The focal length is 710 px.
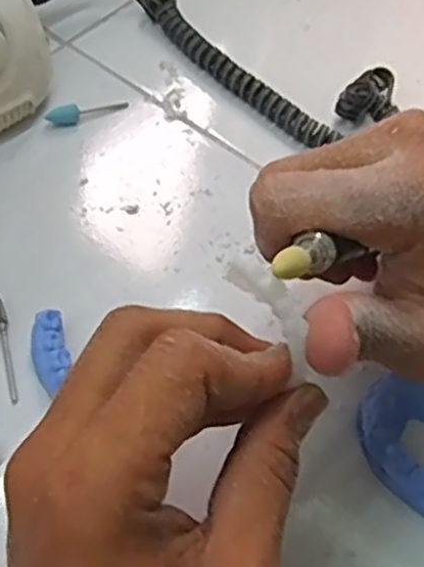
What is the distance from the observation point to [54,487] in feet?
0.596

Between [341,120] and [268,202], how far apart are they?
198mm

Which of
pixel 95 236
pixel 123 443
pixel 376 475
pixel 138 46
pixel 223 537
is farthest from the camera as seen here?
pixel 138 46

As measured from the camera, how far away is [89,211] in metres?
0.361

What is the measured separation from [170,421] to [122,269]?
162 mm

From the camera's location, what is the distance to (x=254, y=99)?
0.421m

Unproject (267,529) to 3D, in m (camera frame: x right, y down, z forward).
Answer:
(0.015, 0.071, 0.209)

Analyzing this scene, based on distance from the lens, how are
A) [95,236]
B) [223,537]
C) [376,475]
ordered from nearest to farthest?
[223,537] → [376,475] → [95,236]

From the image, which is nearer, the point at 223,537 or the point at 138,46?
the point at 223,537

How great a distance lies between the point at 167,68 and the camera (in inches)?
17.11

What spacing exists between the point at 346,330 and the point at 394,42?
0.331m

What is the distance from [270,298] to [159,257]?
137mm

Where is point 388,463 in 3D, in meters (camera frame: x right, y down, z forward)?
(0.071, 0.073, 0.301)

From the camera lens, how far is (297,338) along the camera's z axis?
226mm

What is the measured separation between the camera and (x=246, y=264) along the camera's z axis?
0.742ft

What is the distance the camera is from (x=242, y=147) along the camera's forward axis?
16.05 inches

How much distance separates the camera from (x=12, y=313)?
0.319 metres

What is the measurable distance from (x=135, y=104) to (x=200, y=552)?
0.281 m

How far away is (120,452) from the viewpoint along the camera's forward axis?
18.4 centimetres

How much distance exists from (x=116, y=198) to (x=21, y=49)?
0.092 metres

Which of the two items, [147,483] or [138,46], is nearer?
[147,483]

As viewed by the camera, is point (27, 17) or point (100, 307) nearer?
point (100, 307)

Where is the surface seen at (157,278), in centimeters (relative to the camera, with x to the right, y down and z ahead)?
(-2.7, -0.2, 34.6)
